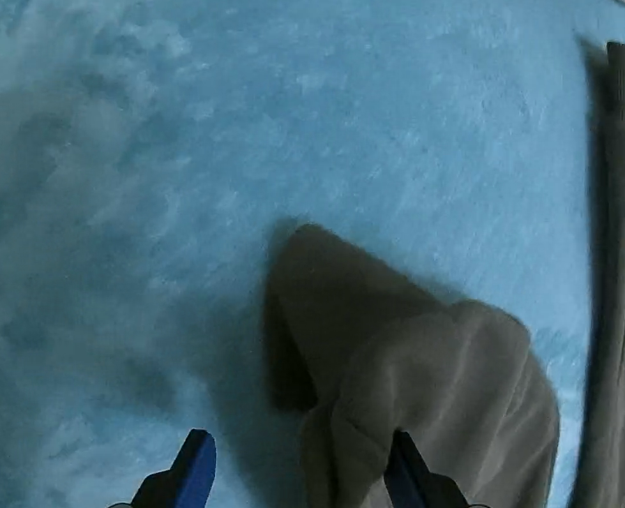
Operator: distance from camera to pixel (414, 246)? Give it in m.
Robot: Approx. 0.155 metres.
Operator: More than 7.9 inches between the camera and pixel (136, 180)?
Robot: No.
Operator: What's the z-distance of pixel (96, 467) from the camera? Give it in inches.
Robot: Approx. 4.9 inches.
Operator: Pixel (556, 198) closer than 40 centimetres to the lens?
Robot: Yes.
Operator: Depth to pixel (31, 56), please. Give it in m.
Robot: Approx. 0.107 metres.
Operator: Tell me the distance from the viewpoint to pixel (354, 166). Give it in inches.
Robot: Approx. 5.7 inches.
